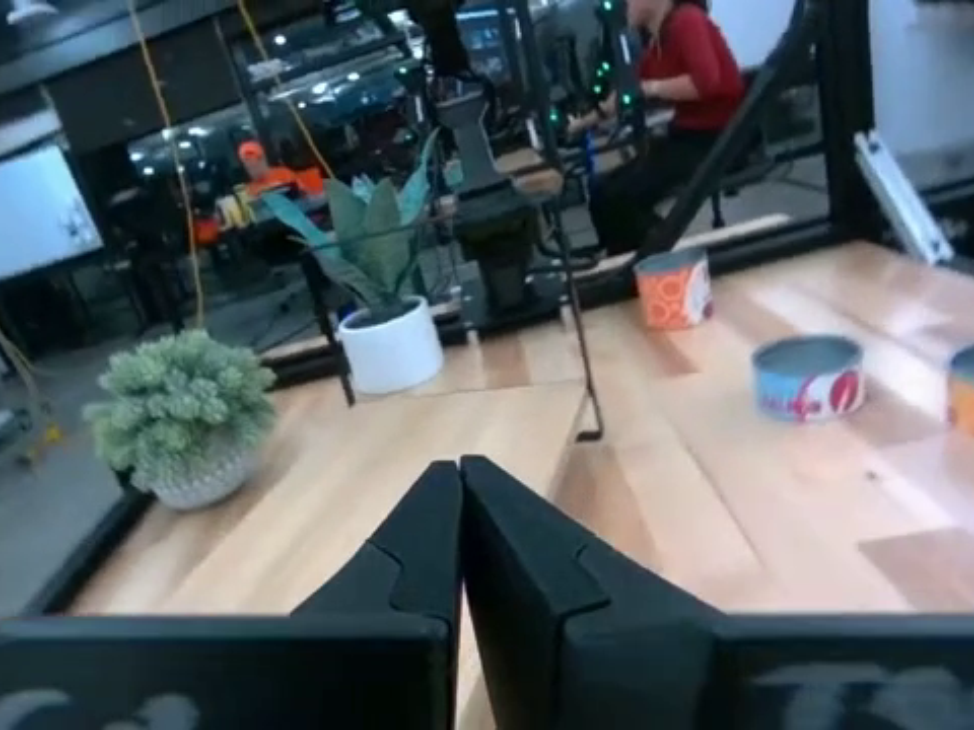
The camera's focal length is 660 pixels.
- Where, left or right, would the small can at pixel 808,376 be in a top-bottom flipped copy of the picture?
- right
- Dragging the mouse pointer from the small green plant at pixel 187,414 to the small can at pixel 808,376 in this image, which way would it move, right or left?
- right
